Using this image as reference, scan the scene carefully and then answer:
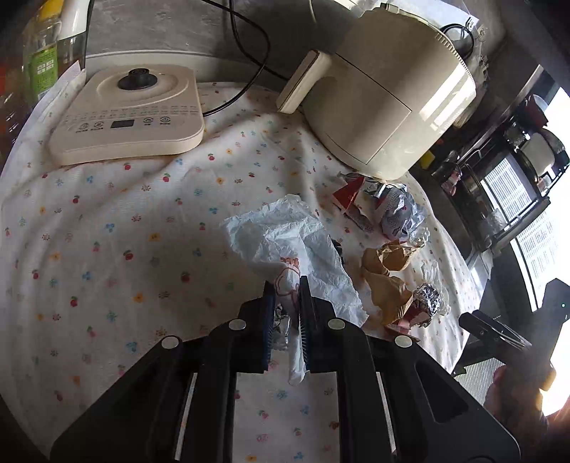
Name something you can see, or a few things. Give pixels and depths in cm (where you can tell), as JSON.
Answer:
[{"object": "foil ball", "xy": [426, 299], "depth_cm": 18.2}, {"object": "flowered cloth", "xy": [107, 249], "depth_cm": 11.9}, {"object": "white printed wrapper", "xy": [285, 246]}, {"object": "cream air fryer", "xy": [385, 103], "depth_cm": 22.5}]

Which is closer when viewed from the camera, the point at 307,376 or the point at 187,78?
the point at 307,376

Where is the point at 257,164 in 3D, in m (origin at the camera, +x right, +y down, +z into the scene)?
(-0.031, -0.071, 0.235)

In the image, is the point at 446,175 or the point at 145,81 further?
the point at 446,175

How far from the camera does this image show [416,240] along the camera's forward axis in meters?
0.280

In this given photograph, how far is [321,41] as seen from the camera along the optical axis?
0.311 metres

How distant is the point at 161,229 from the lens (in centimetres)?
14.8

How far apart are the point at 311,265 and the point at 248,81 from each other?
14.42 inches

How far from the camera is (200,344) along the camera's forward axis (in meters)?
0.068

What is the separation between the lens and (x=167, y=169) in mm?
166

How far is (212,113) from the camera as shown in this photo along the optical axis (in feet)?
0.789

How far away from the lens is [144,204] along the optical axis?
0.484ft

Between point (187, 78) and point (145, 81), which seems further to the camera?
point (187, 78)

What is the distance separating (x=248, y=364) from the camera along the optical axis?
62 millimetres

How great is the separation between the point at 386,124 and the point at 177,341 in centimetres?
30.8

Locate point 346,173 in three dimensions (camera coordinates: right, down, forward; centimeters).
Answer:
(9.1, -8.0, 30.9)

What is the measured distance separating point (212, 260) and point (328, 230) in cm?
12.3

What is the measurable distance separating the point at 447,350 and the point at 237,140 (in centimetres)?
39.5
